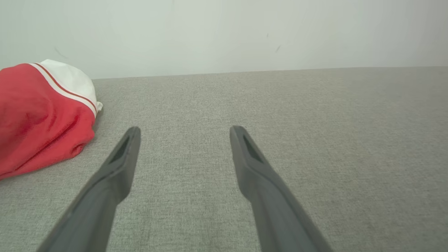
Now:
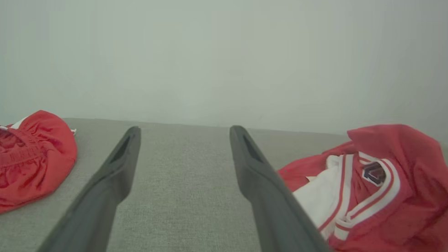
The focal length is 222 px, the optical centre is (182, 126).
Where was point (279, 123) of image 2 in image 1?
[300, 62]
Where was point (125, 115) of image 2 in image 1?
[132, 72]
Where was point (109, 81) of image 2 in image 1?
[108, 36]
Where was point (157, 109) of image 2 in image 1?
[163, 61]
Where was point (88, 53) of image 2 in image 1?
[81, 7]
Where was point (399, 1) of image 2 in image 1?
out of view
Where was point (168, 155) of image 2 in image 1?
[177, 102]
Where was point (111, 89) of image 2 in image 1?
[113, 45]
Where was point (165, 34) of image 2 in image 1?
out of view
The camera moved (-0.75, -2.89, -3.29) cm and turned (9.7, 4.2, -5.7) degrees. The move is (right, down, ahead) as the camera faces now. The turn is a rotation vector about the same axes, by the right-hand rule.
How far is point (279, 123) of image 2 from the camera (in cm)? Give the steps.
In image 1: (300, 62)
Lens distortion: small
Without the rotation = (300, 62) rotated by (-9.7, -4.2, 5.7) degrees = (280, 113)
Disparity in y = 113 - 123 = -10 px
Pixels from centre = 113 - 126 = -13 px
Depth = (focal length × move down - pixels from centre × move ahead) / disparity = (222 × (-2.89) - (-13) × (-3.29)) / (-10) = (-641.58 - 42.77) / (-10) = -684.35 / (-10) = 68.4 cm
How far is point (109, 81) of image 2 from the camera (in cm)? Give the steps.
In image 1: (108, 36)
Lens distortion: small
Without the rotation = (108, 36) rotated by (-9.7, -4.2, 5.7) degrees = (101, 68)
Disparity in y = 68 - 81 = -13 px
Pixels from centre = 68 - 126 = -58 px
Depth = (focal length × move down - pixels from centre × move ahead) / disparity = (222 × (-2.89) - (-58) × (-3.29)) / (-13) = (-641.58 - 190.82) / (-13) = -832.4 / (-13) = 64.0 cm
